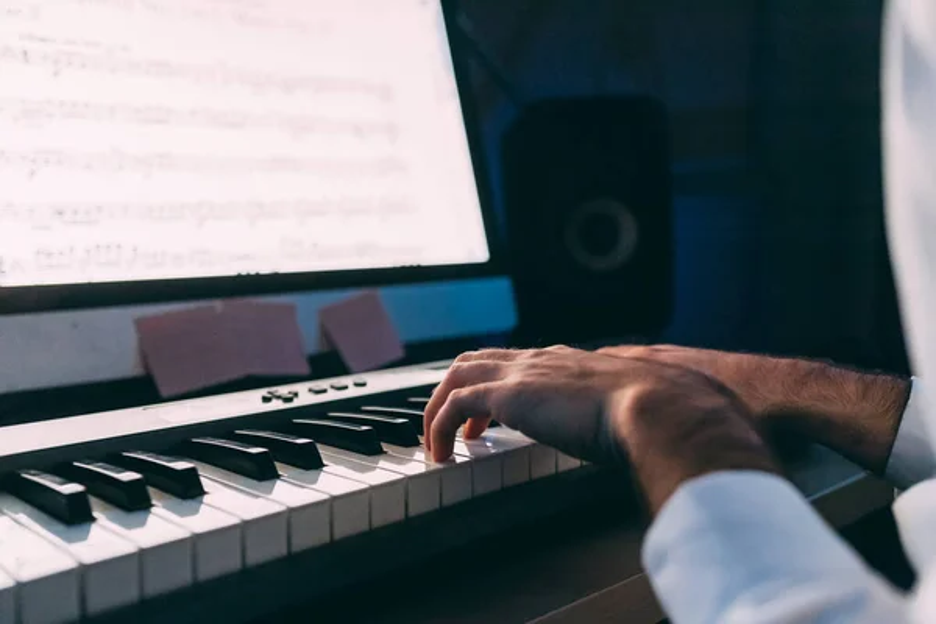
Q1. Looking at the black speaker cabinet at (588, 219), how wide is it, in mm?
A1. 182 mm

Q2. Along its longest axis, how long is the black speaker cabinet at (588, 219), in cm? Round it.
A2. 27 cm

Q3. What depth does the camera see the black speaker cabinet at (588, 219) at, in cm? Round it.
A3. 149 cm

